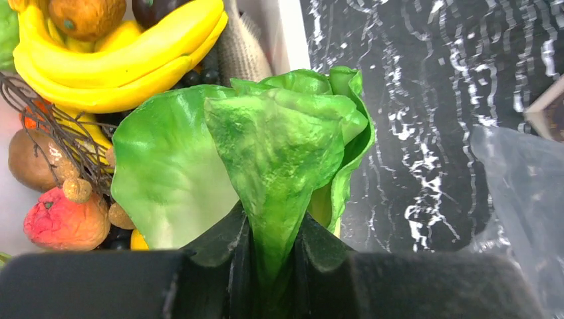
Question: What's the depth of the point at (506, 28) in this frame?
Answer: 40.8 centimetres

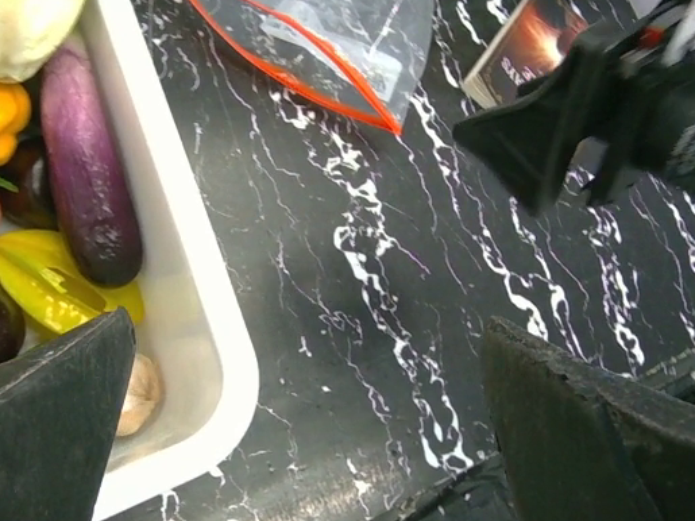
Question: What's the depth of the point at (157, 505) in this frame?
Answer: 36.3 centimetres

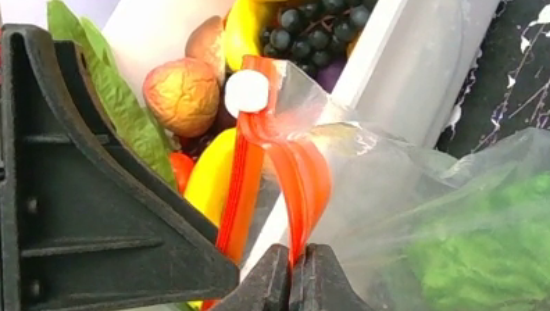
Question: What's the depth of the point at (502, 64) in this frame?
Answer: 45.9 centimetres

